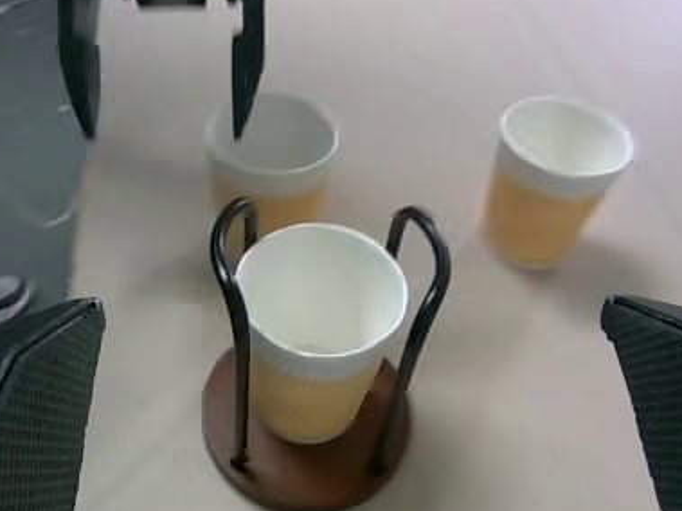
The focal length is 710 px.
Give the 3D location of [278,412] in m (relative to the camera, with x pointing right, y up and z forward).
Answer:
(-0.028, -0.069, 0.313)

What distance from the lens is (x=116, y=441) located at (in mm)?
335

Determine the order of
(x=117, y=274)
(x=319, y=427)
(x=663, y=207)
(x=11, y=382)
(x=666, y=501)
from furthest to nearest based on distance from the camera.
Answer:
(x=663, y=207), (x=117, y=274), (x=319, y=427), (x=666, y=501), (x=11, y=382)

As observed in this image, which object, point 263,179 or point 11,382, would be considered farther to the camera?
point 263,179

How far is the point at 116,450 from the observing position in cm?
33.2

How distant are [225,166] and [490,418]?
0.608ft

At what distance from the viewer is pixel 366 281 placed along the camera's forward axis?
11.75 inches

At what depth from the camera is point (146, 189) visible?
0.450 metres

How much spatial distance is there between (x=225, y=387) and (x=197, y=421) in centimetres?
2.2

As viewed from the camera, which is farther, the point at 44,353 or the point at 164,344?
the point at 164,344

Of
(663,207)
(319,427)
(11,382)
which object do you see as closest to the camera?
(11,382)

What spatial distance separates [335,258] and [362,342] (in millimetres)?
38

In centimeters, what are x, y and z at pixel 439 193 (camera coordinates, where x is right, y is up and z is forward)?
(6.4, 4.1, 47.4)

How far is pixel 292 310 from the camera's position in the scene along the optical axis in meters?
0.307

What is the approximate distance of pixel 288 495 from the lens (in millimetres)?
321

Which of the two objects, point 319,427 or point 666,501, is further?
point 319,427

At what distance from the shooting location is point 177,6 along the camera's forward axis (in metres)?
0.351

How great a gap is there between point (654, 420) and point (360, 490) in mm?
249

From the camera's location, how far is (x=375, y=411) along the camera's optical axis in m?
0.356

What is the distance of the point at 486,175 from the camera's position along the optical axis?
1.606ft

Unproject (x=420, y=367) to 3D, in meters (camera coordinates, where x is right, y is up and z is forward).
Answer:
(0.041, -0.059, 0.381)

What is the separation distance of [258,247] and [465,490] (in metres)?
0.155

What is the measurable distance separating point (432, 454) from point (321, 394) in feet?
0.283
